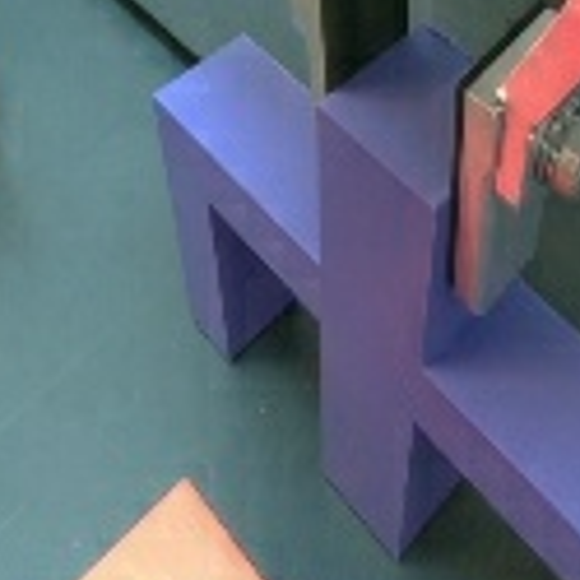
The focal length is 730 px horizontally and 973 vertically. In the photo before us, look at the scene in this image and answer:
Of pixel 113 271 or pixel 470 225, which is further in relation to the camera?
pixel 113 271

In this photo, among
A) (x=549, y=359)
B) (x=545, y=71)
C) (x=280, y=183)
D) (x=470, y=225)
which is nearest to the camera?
(x=545, y=71)

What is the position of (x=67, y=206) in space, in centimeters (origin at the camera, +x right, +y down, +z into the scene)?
(-7.9, -2.2, 27.6)

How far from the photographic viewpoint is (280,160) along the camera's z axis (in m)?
0.181

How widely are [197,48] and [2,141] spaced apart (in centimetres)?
7.9

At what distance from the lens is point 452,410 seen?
149mm

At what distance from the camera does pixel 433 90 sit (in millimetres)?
143

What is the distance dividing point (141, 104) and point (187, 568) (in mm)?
173

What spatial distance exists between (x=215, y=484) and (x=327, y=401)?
0.042m

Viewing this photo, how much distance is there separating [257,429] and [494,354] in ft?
0.300

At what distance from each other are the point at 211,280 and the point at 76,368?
53 millimetres

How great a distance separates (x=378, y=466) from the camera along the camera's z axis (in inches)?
7.39

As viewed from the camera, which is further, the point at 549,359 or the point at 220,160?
the point at 220,160

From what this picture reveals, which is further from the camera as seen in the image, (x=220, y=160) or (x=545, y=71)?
(x=220, y=160)

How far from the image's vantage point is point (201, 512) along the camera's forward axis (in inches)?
6.94

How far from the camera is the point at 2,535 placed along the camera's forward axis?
210 mm

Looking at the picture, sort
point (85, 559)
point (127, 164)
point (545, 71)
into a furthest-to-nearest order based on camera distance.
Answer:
point (127, 164) > point (85, 559) > point (545, 71)

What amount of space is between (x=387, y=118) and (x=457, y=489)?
10.2 centimetres

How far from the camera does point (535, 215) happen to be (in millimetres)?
136

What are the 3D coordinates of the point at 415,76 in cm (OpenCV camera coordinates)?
(2.6, -3.2, 14.6)

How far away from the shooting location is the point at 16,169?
28.7 centimetres

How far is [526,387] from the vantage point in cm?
14.8

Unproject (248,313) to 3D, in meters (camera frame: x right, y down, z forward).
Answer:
(-0.012, 0.006, 0.230)
